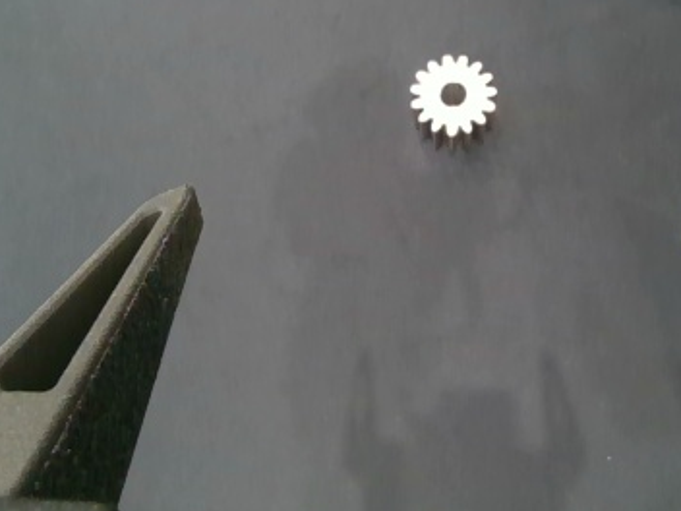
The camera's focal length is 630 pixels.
Operator: For this image, is the larger gear @ (453, 93) less than 60 cm away from the camera?
Robot: Yes
Operator: So how far away from us is the spot at pixel (132, 302) in this picture?
Robot: 9.5 cm
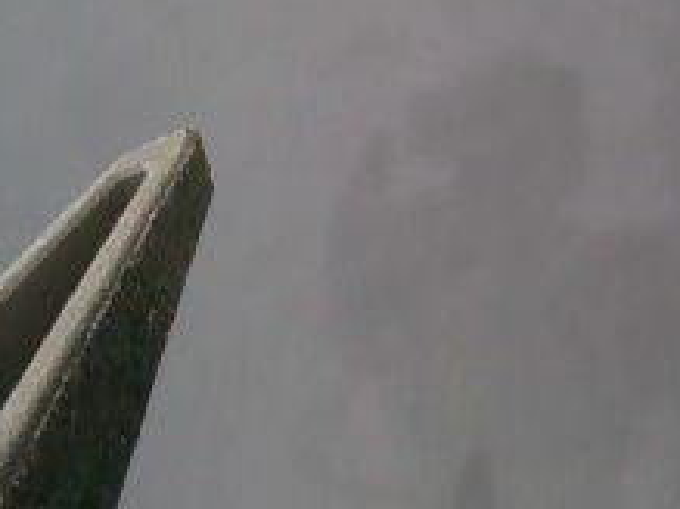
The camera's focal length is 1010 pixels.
Operator: For this image, is the spot at pixel (367, 17) less than 20 cm away from the camera?
Robot: No
Operator: So how far away from us is the spot at pixel (231, 150) in this picture?
Robot: 37.0 cm
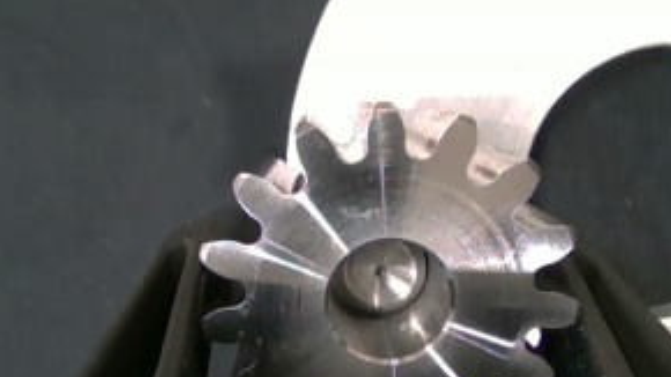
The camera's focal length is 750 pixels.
Operator: For this image, is the larger gear @ (378, 290) less than 20 cm away from the camera?
Robot: Yes
Operator: So how far away from us is the spot at pixel (565, 306) in this picture?
Robot: 9.9 cm
